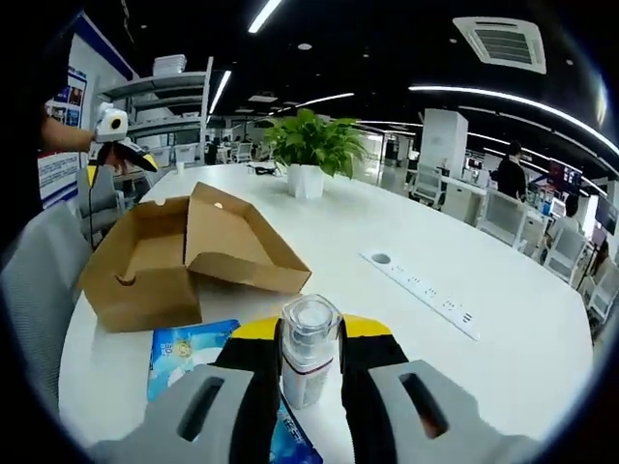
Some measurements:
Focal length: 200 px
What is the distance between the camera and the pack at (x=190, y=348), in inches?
That's 5.7 in.
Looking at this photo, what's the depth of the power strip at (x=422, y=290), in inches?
Its depth is about 12.0 in.
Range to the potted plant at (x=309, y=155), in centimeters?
Roughly 66.1 cm.
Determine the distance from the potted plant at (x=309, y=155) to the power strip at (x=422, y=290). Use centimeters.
Estimated: 54.0 cm.
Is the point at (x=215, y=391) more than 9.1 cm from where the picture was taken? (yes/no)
no
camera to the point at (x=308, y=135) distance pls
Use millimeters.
Close to 640 mm.
